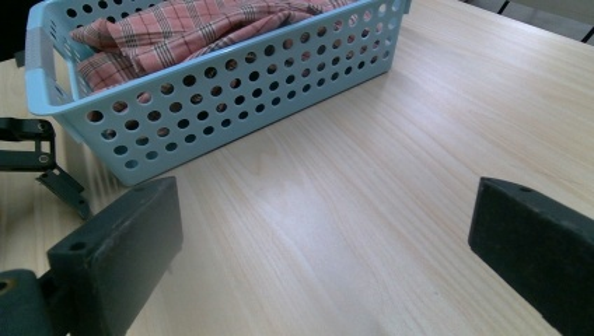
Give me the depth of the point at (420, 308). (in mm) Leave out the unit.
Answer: 164
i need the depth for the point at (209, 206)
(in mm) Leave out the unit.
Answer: 219
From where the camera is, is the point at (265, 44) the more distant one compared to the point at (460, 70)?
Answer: No.
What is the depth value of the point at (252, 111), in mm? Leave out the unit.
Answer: 247
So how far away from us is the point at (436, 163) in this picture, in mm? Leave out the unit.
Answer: 229
